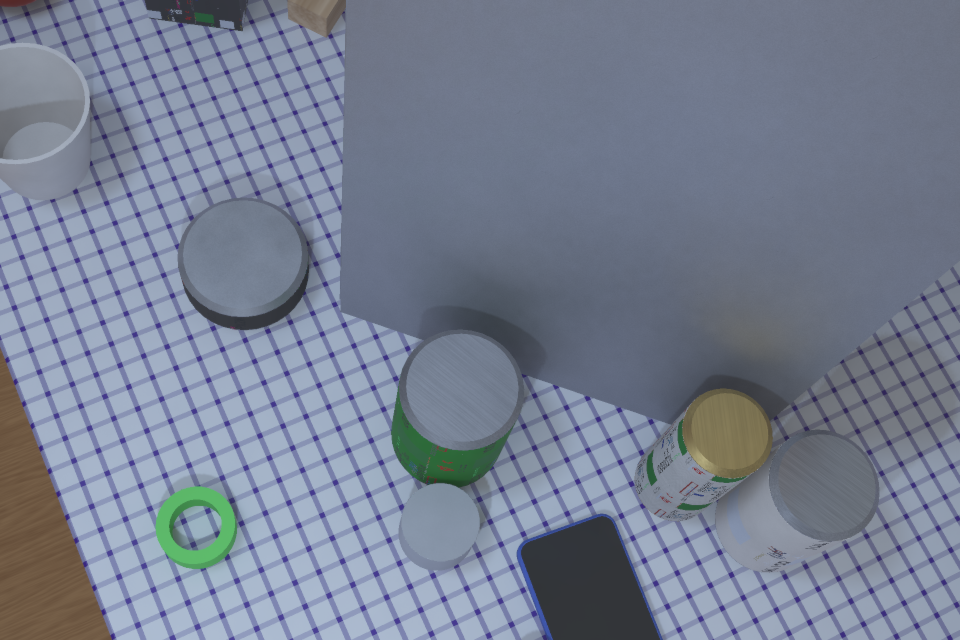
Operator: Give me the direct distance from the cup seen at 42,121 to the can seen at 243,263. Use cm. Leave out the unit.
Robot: 18.7
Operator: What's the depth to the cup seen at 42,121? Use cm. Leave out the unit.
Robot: 90.4
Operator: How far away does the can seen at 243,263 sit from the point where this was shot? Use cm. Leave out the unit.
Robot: 85.2
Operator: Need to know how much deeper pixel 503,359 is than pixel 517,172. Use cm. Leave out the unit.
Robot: 14.3
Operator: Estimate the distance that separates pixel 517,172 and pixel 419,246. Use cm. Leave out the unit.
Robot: 13.1
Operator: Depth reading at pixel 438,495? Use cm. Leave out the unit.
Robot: 81.2
